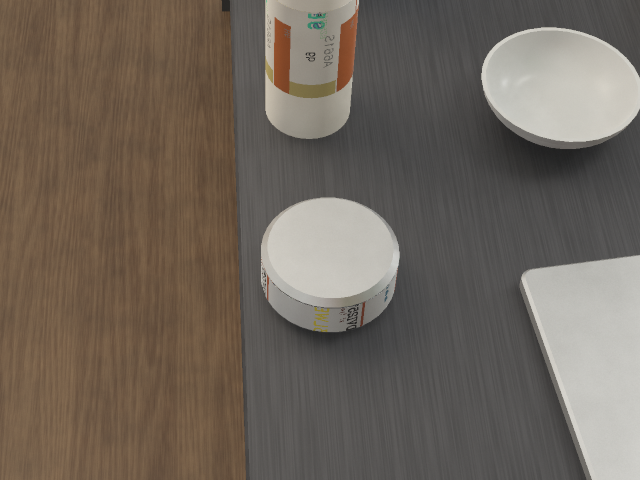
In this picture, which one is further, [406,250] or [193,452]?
[193,452]

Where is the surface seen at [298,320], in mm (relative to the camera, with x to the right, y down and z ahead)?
(-13, 49, 731)

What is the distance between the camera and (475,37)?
0.907 meters

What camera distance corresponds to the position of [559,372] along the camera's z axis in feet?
2.341

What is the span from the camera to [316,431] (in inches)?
27.44

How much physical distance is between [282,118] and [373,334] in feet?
0.582

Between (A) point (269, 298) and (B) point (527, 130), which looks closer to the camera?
(A) point (269, 298)

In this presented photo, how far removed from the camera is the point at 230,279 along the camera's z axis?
5.651 feet

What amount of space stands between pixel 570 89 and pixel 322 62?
7.89 inches

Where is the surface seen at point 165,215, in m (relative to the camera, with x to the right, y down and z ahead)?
(-0.229, -0.036, 1.790)

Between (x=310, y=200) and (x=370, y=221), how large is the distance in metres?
0.041

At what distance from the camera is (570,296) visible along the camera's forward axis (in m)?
0.748

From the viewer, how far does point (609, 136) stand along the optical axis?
0.809 metres

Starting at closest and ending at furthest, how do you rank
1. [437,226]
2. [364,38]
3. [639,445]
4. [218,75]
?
[639,445] < [437,226] < [364,38] < [218,75]

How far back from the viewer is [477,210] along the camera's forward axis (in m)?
0.803

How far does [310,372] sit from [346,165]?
167mm

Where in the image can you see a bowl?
(560, 87)

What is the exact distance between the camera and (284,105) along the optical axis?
818 millimetres
